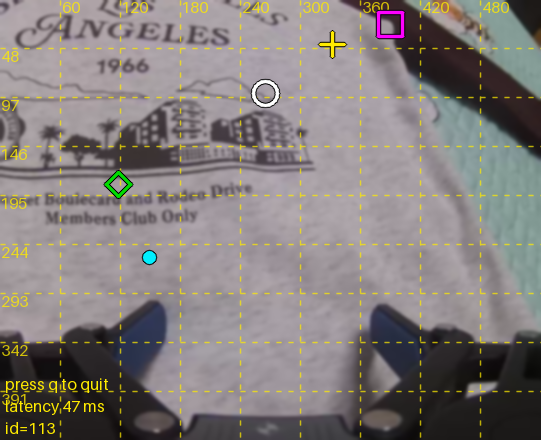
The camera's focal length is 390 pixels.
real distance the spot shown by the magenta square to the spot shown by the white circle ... 15.5 centimeters
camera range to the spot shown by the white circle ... 21.0 centimeters
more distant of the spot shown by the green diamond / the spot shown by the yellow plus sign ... the spot shown by the yellow plus sign
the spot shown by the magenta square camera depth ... 28.1 centimeters
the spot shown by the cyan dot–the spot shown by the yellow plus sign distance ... 20.5 centimeters
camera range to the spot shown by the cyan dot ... 14.4 centimeters
